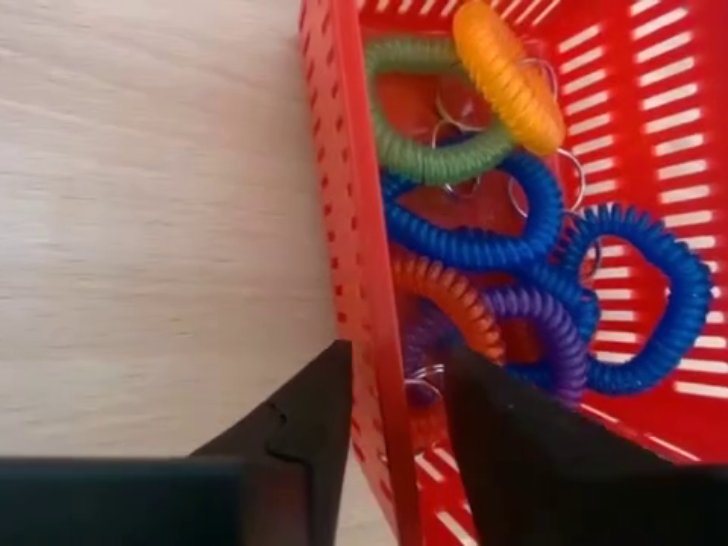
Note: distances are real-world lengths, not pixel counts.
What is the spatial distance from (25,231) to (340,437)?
13.7 cm

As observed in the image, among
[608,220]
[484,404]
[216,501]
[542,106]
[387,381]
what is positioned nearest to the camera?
[216,501]

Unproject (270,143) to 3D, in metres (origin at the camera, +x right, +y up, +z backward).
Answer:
(-0.036, 0.050, -0.189)

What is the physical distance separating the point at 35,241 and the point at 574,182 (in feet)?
0.69

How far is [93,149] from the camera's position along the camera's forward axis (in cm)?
16.6

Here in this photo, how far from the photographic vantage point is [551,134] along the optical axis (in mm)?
156

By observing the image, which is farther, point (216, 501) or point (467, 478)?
point (467, 478)

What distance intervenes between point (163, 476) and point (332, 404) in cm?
4.3

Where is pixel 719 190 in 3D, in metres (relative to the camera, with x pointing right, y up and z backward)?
(0.122, 0.028, -0.168)

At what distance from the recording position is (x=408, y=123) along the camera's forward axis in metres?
0.19

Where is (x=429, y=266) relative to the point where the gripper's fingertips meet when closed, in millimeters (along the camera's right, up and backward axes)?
(11, 21, -47)

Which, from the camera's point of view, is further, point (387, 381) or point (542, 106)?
point (542, 106)

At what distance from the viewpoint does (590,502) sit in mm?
51

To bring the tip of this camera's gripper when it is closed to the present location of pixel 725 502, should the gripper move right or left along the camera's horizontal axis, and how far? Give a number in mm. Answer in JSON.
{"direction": "right", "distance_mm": 16}

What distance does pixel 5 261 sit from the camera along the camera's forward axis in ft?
0.51

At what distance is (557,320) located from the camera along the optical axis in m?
0.16

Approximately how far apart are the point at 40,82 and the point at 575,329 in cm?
19.6

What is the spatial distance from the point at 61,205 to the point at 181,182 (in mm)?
39

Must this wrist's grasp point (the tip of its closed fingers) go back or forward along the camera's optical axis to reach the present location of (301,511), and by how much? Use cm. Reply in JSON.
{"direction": "back", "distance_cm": 5.5}

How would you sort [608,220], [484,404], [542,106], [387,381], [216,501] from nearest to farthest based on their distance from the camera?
[216,501] → [484,404] → [387,381] → [542,106] → [608,220]

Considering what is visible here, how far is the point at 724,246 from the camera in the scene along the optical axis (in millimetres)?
167

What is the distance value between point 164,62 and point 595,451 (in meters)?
0.18

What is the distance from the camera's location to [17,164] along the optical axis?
157 millimetres

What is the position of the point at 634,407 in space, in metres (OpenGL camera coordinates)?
(0.106, -0.053, -0.191)

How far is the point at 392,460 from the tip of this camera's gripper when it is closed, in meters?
0.02

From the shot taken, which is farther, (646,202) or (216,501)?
(646,202)

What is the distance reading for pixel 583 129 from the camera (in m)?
0.21
